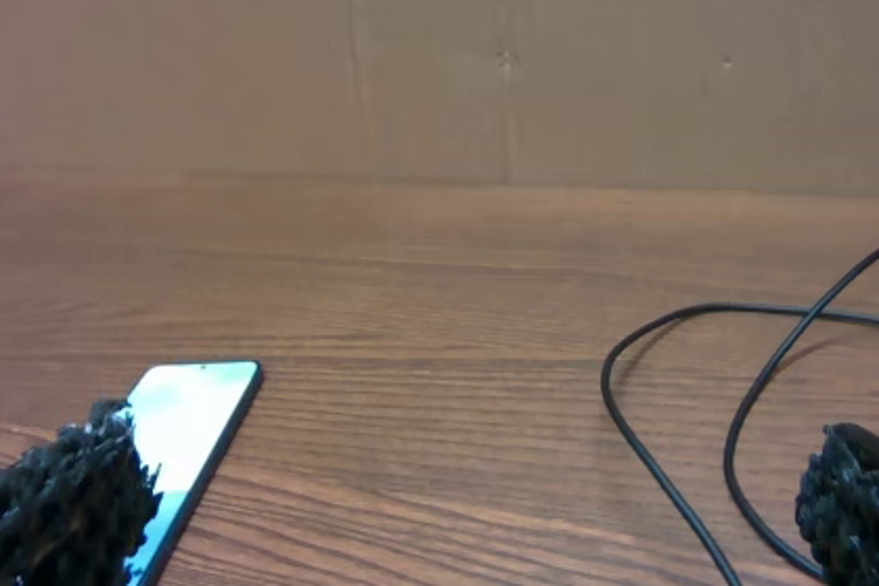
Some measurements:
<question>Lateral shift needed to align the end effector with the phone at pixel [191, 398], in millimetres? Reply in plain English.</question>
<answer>Lining my fingers up with the phone at pixel [191, 398] takes a sideways move of 175 millimeters to the left.</answer>
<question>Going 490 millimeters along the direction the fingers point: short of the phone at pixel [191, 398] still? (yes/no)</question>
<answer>No</answer>
